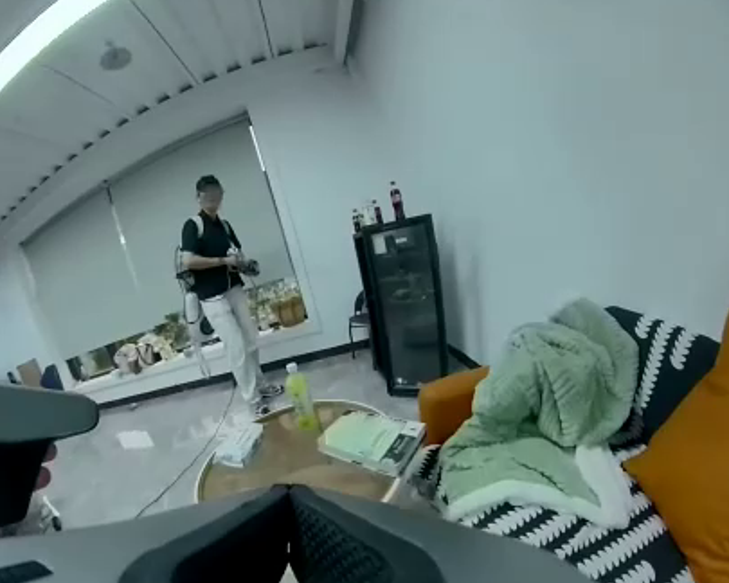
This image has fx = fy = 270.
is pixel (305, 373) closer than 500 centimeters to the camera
Yes
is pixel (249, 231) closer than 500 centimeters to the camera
Yes
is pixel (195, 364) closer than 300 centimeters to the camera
Yes
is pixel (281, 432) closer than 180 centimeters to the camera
Yes
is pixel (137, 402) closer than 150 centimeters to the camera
No
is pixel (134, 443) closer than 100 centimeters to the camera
No
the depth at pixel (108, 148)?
Roughly 197 centimeters
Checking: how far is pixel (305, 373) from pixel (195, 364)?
Roughly 119 centimeters
